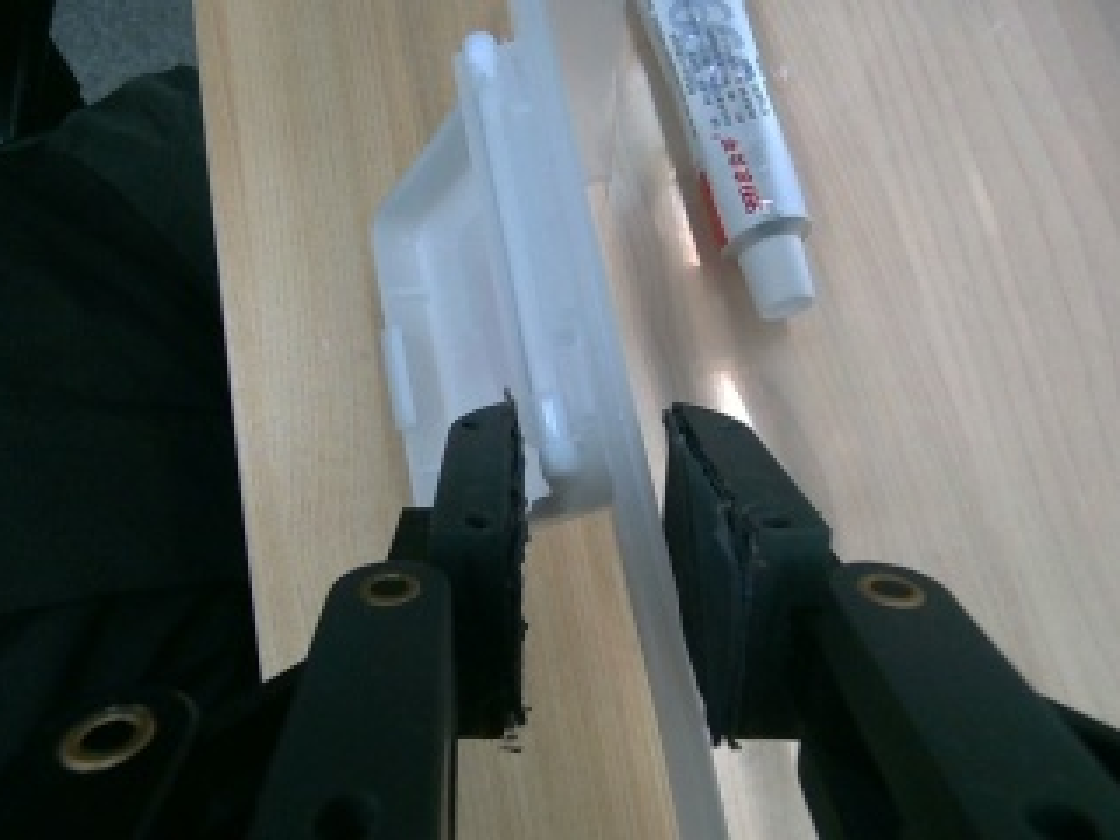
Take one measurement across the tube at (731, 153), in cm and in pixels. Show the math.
Actual span ~ 2.0 cm
Edge pixels: (699, 164), (782, 136)
Apparent span = sqrt((782 - 699)**2 + (164 - 136)**2) = 88 px
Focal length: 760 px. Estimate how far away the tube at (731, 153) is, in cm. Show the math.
Depth = focal length * actual span / apparent span = 760 * 2.0 / 88 = 17.3 cm
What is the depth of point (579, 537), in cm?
18.3
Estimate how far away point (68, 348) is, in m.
0.219
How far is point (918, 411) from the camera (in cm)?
18.4
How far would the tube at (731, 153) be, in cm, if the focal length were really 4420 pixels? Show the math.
Depth = focal length * actual span / apparent span = 4420 * 2.0 / 88 = 100.5 cm
